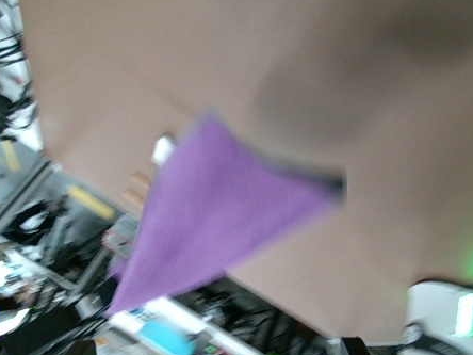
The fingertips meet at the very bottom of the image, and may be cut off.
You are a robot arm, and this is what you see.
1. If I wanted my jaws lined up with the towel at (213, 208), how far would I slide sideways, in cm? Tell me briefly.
Best guess: 1.7 cm left.
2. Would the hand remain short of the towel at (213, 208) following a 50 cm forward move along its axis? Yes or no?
No
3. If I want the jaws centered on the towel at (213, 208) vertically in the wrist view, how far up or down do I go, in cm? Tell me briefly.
Target offset 2.3 cm up.
